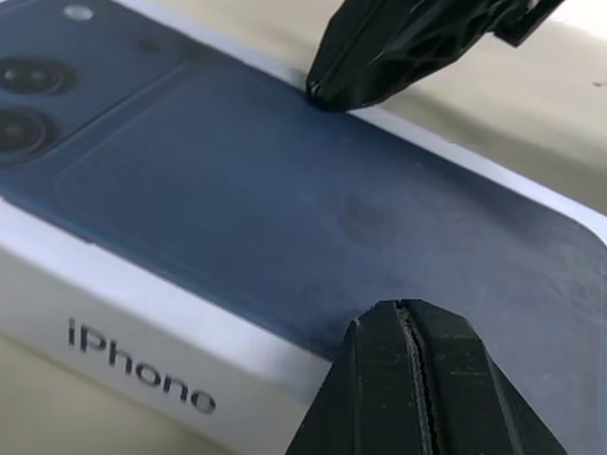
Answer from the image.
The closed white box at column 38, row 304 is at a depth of 4 inches.
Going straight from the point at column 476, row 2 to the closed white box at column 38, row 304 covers 5 inches.
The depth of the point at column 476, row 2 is 6 inches.
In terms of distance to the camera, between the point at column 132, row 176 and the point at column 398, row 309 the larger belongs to the point at column 132, row 176.
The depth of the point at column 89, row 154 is 5 inches.
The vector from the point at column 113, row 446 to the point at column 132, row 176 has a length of 2 inches.
